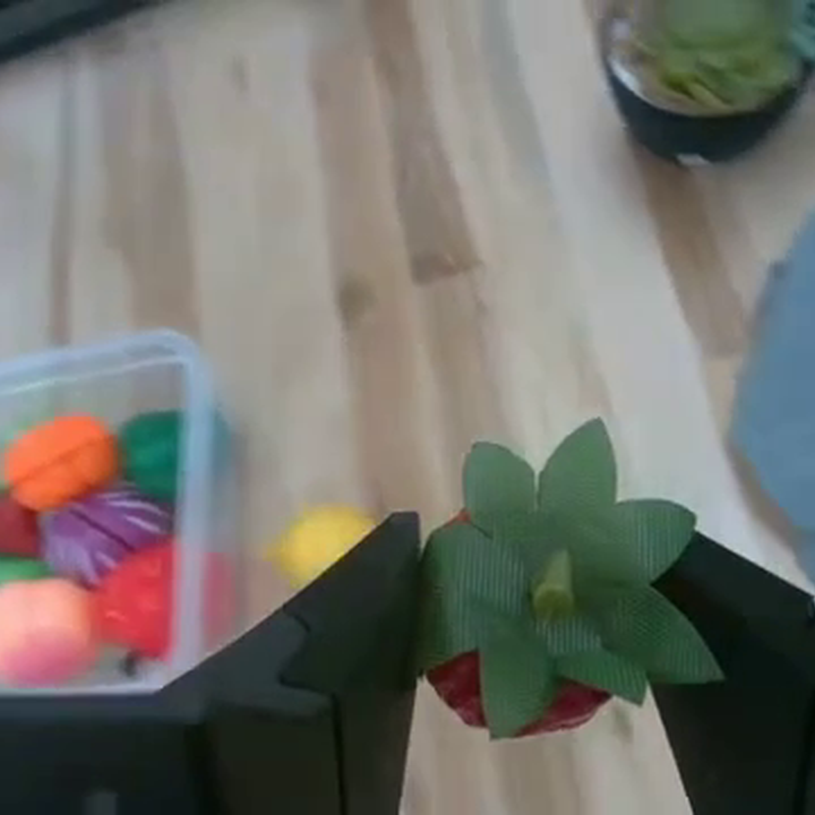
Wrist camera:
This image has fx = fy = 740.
The green leaf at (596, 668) lands on which side, right or left, if the image is flipped top-to-bottom?
Answer: Right.
Starting at the camera, which would the arm touch after the shorter straight move, the green leaf or the green fruit at (152, 431)?
Answer: The green leaf.
A time-of-flight sensor at the camera times light round trips. Which gives the shorter round trip: the green fruit at (152, 431) or the green leaf?
Answer: The green leaf.
If the robot visits the green fruit at (152, 431) first and then the green leaf, which way does it travel between them, left or right?
Answer: Right.
Would the left arm have the shorter reach to the green fruit at (152, 431), if arms stood at the photo's left and right edges?
Answer: Yes.
